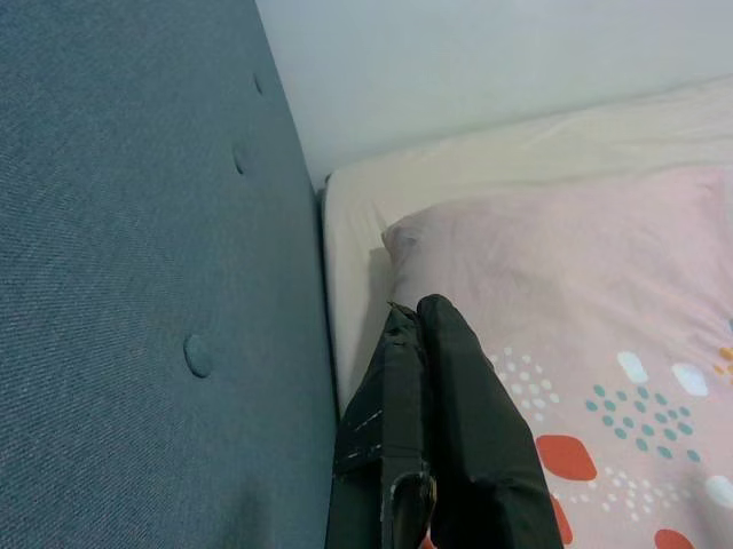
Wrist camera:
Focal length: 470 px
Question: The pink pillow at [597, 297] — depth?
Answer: roughly 381 millimetres

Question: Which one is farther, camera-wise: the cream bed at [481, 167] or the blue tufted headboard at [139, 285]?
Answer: the cream bed

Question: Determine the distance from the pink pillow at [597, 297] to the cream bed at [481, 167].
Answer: roughly 505 millimetres

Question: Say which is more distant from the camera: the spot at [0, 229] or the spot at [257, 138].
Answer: the spot at [257, 138]

